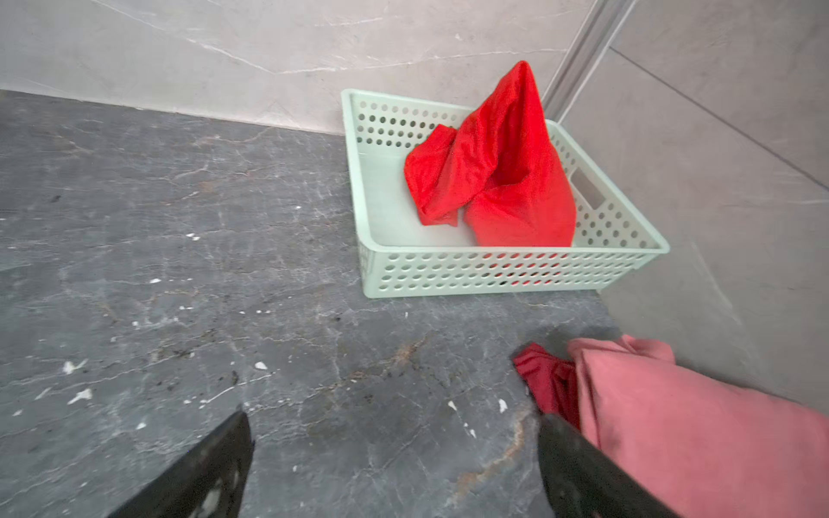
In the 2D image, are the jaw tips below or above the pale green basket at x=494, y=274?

Below

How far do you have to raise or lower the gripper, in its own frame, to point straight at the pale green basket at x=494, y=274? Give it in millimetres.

58 mm down

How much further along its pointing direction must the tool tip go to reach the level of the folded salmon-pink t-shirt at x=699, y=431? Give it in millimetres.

~71 mm

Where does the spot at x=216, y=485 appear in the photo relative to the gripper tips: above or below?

Below

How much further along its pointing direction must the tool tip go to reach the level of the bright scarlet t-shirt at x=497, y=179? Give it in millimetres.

~295 mm

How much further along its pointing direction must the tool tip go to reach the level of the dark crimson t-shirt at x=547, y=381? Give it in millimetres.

~122 mm

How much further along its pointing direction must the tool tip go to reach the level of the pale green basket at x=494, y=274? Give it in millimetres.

~193 mm

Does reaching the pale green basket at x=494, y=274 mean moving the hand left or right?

Right

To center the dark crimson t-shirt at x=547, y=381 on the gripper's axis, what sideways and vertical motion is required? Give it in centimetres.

13.6 cm to the right and 12.1 cm down

